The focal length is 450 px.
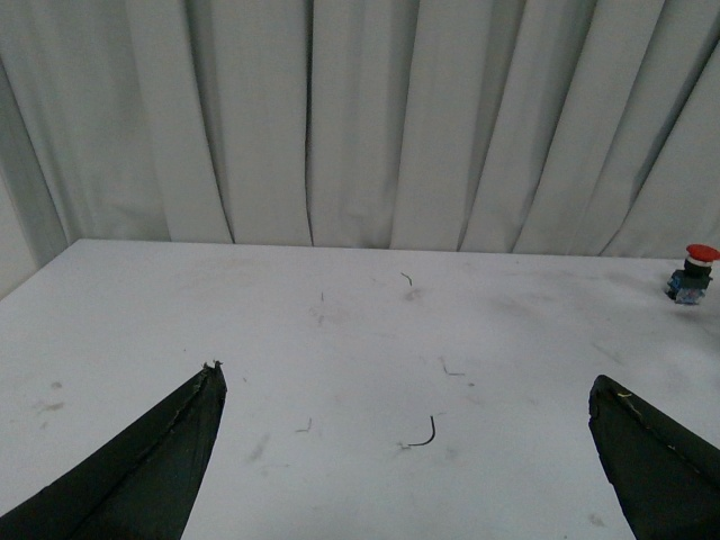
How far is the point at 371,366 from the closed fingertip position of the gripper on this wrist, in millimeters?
388

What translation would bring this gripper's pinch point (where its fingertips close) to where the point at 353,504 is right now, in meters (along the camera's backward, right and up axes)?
(-0.246, -0.014, -0.156)

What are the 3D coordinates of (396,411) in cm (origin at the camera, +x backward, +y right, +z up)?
(-42.9, 3.4, -12.9)

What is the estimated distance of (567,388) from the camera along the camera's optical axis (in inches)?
18.28

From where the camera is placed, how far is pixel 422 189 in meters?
0.63

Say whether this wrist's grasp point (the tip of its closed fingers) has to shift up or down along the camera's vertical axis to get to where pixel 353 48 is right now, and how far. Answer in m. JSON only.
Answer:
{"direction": "up", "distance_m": 0.287}

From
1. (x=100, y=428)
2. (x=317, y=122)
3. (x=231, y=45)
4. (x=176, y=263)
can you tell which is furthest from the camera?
(x=176, y=263)

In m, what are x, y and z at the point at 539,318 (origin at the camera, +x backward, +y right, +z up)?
(-0.570, 0.228, -0.054)

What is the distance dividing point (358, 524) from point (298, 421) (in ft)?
0.36

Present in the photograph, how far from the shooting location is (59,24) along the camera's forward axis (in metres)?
0.51

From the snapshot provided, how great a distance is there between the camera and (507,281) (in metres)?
0.64

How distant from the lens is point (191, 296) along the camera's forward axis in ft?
1.91

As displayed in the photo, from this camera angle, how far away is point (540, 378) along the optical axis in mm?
476

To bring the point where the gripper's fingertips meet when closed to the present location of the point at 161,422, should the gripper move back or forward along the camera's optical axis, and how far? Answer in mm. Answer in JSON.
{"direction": "back", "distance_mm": 23}

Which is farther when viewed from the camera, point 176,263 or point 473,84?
point 176,263

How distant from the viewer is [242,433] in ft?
1.31

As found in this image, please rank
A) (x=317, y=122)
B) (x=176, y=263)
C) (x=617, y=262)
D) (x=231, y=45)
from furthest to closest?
(x=617, y=262) > (x=176, y=263) > (x=317, y=122) > (x=231, y=45)

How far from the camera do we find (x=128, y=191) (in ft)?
2.15

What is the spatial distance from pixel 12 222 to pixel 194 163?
0.796 ft

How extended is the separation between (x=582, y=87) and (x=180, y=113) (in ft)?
1.63

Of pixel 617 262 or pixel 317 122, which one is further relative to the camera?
pixel 617 262

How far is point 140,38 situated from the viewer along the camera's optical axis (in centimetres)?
51.0

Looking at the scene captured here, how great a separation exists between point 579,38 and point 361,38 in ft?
0.86

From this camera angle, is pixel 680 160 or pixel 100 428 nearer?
pixel 100 428

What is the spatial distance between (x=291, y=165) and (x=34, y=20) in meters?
0.33

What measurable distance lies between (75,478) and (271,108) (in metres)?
0.56

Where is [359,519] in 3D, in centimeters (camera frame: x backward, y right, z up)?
(-33.7, -0.1, -18.4)
